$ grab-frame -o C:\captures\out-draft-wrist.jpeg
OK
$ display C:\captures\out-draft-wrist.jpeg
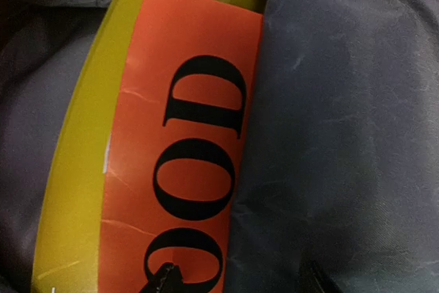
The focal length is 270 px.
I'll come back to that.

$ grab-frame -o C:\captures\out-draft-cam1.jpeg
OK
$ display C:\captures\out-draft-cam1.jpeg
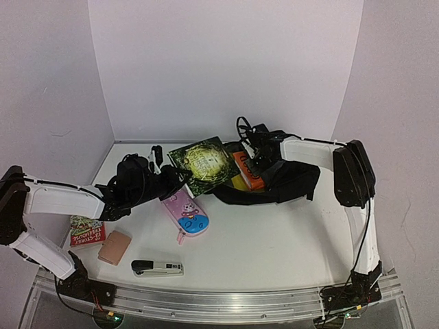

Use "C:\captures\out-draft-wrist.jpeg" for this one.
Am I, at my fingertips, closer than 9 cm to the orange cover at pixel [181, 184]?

yes

